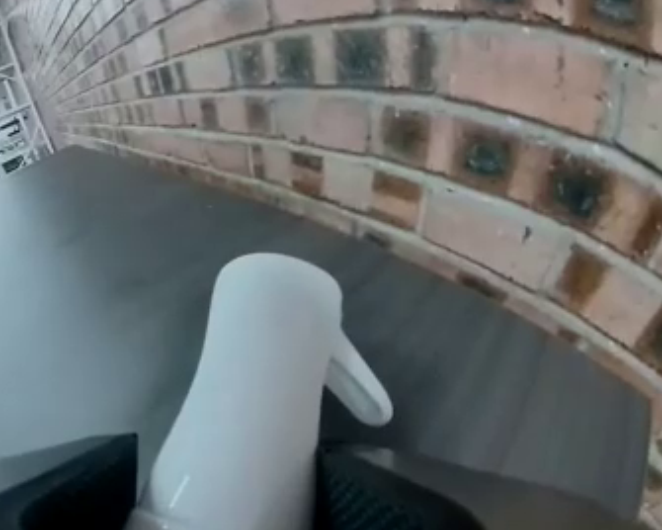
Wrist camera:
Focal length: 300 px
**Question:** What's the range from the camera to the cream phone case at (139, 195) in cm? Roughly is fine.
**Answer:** I can't find the cream phone case in this picture.

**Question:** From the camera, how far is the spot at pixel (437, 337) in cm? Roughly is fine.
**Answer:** around 17 cm

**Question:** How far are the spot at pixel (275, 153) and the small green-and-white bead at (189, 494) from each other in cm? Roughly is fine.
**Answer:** I don't see any small green-and-white bead in this image.

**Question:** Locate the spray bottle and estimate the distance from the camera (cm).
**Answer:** (251, 376), 9 cm

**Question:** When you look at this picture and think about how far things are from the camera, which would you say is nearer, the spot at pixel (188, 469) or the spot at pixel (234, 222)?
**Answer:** the spot at pixel (188, 469)

